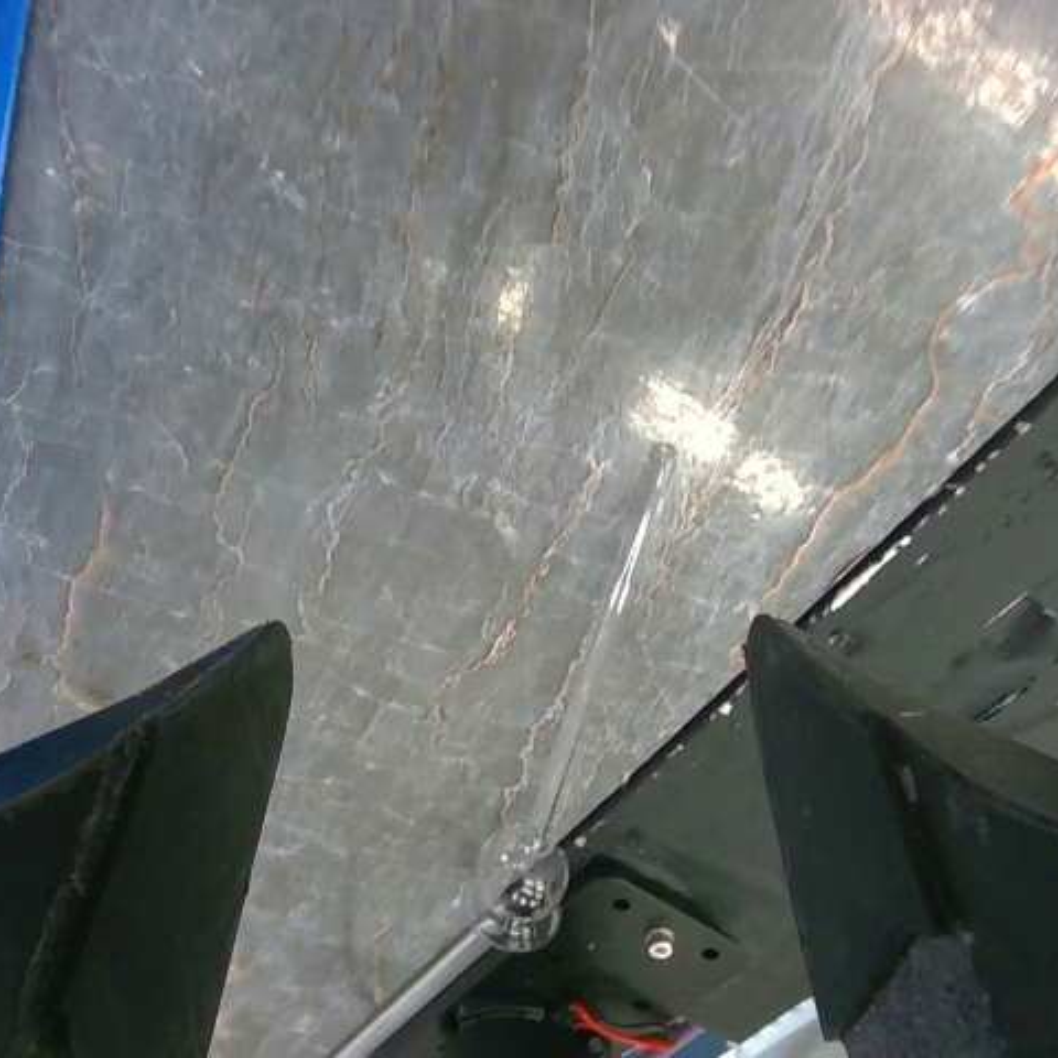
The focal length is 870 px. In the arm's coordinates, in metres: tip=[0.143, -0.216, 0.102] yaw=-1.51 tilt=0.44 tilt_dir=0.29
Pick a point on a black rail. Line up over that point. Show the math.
Black rail: pixel (1001, 552)
Going straight down, the gripper lands at: (559, 451)
Offset right in the image ~ 0.121 m
Offset up in the image ~ -0.025 m
Image right, in the arm's axes = (cos(yaw), sin(yaw)) = (cos(-1.51), sin(-1.51)) = (0.061, -0.998)
Image up, in the arm's axes = (-sin(yaw), cos(yaw)) = (0.998, 0.061)
Move = offset right * image right + offset up * image up = 0.121 * (0.061, -0.998) + (-0.025) * (0.998, 0.061) = (-0.018, -0.122) m
Target = tip + move = (0.143, -0.216) + (-0.018, -0.122) = (0.125, -0.338) m
Distance to move = sqrt((-0.018)**2 + (-0.122)**2) = 0.123 m
Lined up before moving (within 0.02 m)? 0.123 >= 0.02, so no
